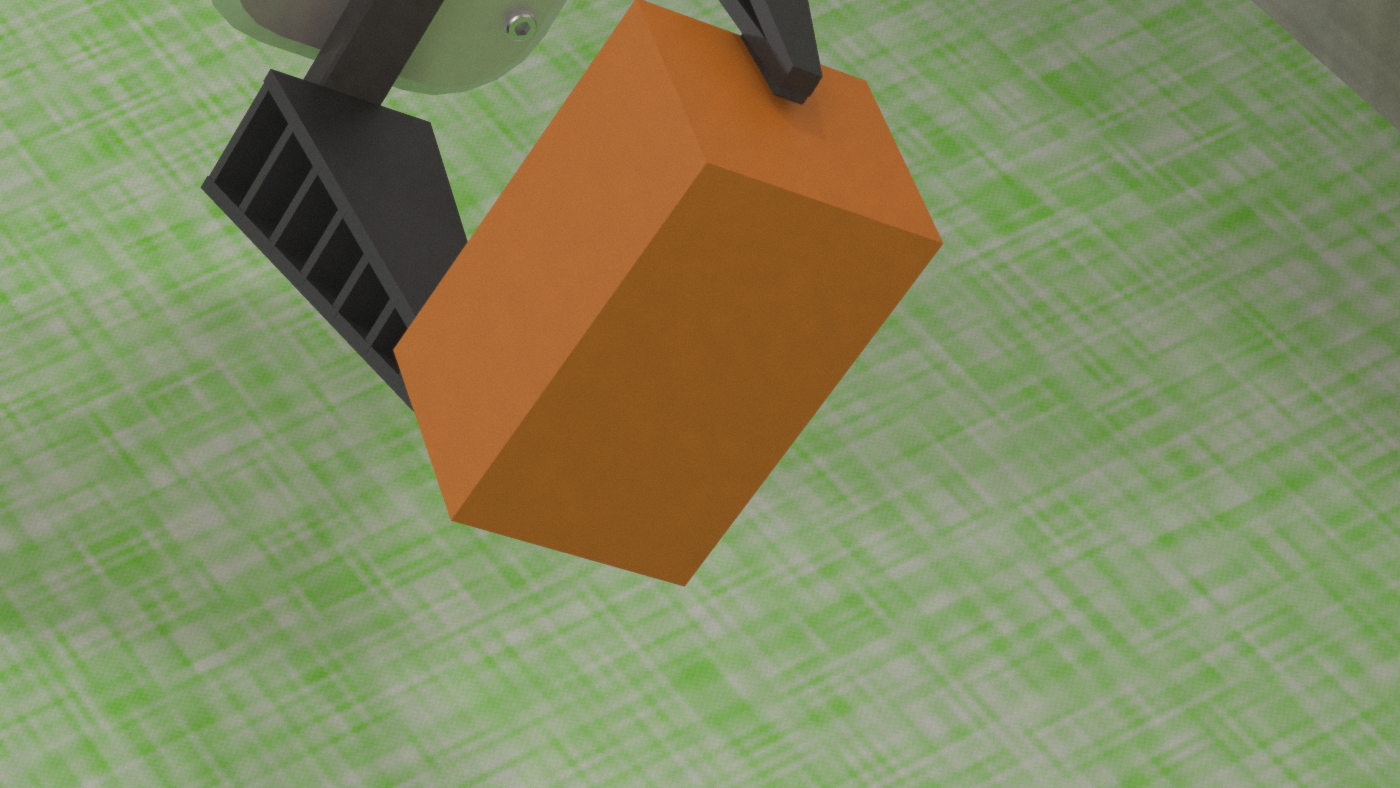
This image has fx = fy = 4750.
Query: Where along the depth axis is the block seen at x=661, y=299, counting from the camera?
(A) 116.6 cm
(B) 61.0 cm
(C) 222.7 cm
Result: (B)
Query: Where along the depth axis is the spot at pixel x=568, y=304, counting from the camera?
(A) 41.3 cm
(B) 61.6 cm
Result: (B)
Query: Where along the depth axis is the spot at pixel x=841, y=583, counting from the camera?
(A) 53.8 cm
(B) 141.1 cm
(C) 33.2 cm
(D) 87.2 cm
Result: (D)
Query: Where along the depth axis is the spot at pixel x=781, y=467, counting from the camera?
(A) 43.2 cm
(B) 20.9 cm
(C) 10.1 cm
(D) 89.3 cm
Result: (D)
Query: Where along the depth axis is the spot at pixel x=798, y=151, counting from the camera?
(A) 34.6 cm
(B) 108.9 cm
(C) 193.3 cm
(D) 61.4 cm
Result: (D)
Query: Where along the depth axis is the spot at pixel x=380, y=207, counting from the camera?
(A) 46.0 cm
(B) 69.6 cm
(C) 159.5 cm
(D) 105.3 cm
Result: (B)
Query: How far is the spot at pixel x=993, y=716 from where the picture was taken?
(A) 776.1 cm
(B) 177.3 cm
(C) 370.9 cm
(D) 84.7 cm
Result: (D)
